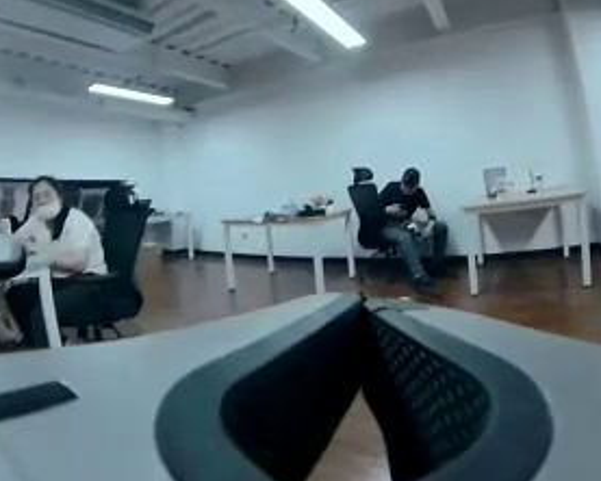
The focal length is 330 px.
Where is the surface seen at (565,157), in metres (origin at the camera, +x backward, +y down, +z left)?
(-2.475, -0.657, -2.531)

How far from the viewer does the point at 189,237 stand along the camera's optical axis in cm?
531.7

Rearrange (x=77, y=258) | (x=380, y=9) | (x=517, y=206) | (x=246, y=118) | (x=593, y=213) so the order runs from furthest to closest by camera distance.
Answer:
(x=246, y=118) → (x=380, y=9) → (x=593, y=213) → (x=517, y=206) → (x=77, y=258)

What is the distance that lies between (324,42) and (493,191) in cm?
274.2

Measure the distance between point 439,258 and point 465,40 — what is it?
2.313m

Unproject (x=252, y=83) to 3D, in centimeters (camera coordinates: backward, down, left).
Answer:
(-431.9, -216.4, 74.3)

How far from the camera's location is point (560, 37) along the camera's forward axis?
2158 millimetres

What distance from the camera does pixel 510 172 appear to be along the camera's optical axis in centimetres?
279.9

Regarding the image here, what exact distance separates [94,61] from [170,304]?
126.16 inches

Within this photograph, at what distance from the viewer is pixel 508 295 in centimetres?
221.5

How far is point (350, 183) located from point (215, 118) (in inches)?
97.65

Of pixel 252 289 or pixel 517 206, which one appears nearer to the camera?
pixel 517 206

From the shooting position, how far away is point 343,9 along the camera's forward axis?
2.888 m

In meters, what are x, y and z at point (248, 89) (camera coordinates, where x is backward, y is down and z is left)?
(-4.390, -2.093, 0.808)

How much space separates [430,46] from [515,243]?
230.8 cm

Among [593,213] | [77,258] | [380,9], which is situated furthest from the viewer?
[380,9]

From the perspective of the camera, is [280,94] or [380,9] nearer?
[380,9]

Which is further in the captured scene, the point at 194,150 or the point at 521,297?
the point at 194,150

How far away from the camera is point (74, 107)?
166.90 inches

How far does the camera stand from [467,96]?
284.0 centimetres

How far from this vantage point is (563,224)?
261.5cm

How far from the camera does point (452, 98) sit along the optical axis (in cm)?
293.3

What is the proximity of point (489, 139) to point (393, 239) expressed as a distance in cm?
142.9
